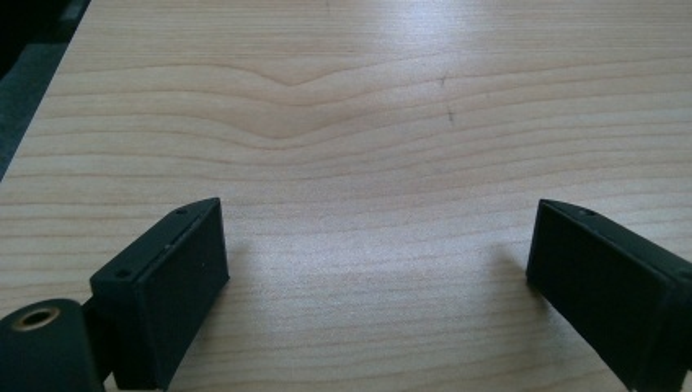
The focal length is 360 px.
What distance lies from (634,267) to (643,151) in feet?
0.280

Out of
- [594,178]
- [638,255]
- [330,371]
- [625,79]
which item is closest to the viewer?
[638,255]

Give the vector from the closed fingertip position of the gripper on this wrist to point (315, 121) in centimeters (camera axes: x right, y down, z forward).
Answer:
(-2.1, -3.4, 1.5)

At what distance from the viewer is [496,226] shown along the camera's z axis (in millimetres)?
110

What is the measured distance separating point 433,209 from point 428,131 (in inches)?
1.22

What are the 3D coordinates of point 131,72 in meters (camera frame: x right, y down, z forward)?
(-0.086, -0.049, 0.140)

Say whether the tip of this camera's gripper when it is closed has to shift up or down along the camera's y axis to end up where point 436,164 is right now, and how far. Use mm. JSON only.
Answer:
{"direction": "up", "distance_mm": 18}

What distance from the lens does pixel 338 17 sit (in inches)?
6.10

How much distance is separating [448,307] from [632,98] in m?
0.112

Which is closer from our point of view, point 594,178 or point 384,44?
point 594,178

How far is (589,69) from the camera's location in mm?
141

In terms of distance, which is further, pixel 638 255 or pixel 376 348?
pixel 376 348

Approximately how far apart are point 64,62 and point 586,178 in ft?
0.665

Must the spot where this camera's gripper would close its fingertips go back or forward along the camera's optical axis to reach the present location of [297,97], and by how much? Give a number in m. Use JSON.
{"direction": "forward", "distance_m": 0.020}

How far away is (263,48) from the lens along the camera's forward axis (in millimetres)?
146

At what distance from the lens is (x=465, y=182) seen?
11.7 cm

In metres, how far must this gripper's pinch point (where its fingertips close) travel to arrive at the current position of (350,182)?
0.015

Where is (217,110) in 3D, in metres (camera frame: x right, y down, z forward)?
(-0.047, -0.032, 0.131)

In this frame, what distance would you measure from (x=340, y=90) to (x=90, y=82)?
0.098m

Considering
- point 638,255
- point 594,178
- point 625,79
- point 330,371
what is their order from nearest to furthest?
point 638,255
point 330,371
point 594,178
point 625,79

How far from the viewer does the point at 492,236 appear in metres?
0.108

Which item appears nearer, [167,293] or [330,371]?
[167,293]

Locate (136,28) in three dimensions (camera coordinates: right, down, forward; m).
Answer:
(-0.091, -0.073, 0.152)

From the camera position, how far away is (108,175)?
118mm

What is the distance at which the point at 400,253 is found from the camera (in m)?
0.106

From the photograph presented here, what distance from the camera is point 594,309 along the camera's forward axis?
0.071 metres

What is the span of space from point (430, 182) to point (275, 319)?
64 millimetres
